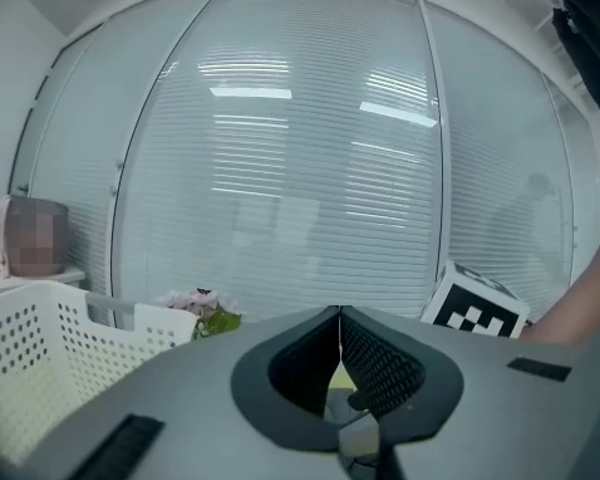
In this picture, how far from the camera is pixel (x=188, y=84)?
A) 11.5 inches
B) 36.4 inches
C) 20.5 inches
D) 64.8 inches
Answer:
C) 20.5 inches
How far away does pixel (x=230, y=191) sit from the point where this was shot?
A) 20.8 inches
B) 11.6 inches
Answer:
A) 20.8 inches
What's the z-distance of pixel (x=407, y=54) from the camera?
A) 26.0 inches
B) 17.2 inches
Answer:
B) 17.2 inches
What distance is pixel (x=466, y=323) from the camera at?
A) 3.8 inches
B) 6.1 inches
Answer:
A) 3.8 inches
